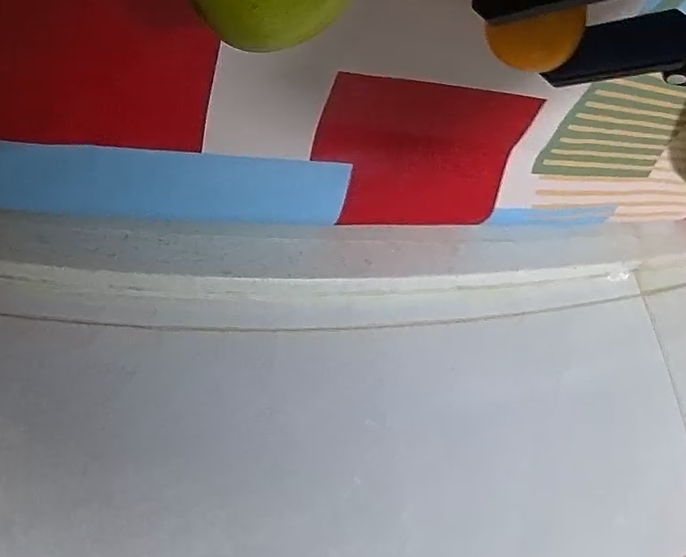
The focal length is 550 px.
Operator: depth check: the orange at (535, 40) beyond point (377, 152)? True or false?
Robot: False
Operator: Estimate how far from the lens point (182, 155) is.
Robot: 21.6 cm
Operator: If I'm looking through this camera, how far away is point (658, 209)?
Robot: 35.0 cm
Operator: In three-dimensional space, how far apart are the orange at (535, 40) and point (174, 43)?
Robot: 12.0 cm
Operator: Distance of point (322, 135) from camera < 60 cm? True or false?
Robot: True
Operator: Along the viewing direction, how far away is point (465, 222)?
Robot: 29.0 cm
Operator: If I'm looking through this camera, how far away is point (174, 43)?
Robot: 17.0 cm
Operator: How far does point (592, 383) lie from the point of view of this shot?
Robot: 30.3 cm
